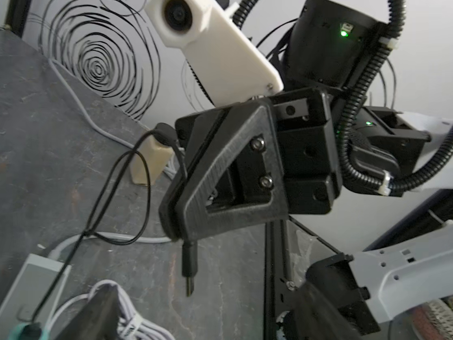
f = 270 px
Would a small leftward shift of the gripper, as seen by the wrist camera, take it toward or away from the power strip?
A. toward B. away from
Answer: A. toward
If the gripper closed right now aiming at the power strip, on which side of the gripper, from the camera's view, would the power strip be left behind, right or left?
A. right B. left
Answer: B. left
